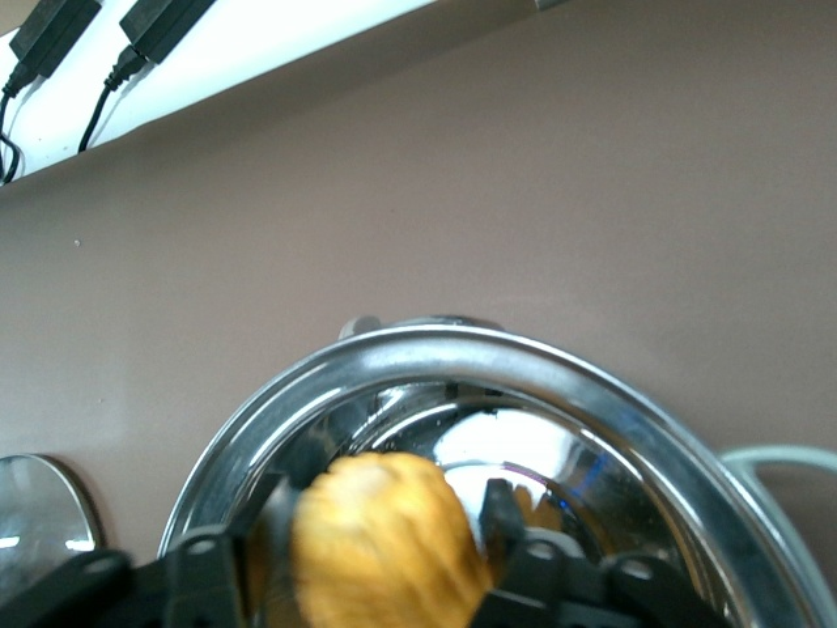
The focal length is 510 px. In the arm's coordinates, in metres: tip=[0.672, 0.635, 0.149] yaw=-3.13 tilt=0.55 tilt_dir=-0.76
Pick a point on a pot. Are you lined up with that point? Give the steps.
Pot: at (634, 461)
Going straight down, the gripper lands at: (388, 500)
Offset right in the image: about 0.075 m
Offset up in the image: about 0.011 m
Image right, in the arm's axes = (cos(yaw), sin(yaw)) = (cos(-3.13), sin(-3.13)) = (-1.000, -0.012)
Image up, in the arm's axes = (-sin(yaw), cos(yaw)) = (0.012, -1.000)
Move = offset right * image right + offset up * image up = 0.075 * (-1.000, -0.012) + 0.011 * (0.012, -1.000) = (-0.075, -0.012) m
Goal = tip + move = (0.672, 0.635) + (-0.075, -0.012) = (0.597, 0.623) m
Distance to move = sqrt((-0.075)^2 + (-0.012)^2) = 0.076 m
Lined up (within 0.02 m)? 0.076 >= 0.02, so no
